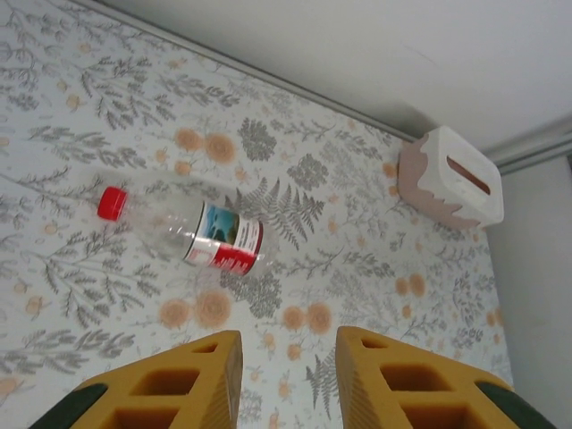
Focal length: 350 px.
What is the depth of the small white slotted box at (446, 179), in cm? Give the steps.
Real size ≈ 21.0 cm
Edges: (405, 147), (499, 221)
Apparent size = √((499 − 405)² + (221 − 147)²) = 120 px
Depth = focal length × real size / apparent size = 350 × 21.0 / 120 = 61.2 cm
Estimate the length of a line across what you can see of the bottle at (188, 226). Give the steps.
Real size ≈ 7.3 cm
Edges: (178, 258), (198, 197)
Apparent size = √((198 − 178)² + (258 − 197)²) = 64 px
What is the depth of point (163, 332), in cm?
34.9
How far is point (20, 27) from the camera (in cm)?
34.9
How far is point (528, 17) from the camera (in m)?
0.475
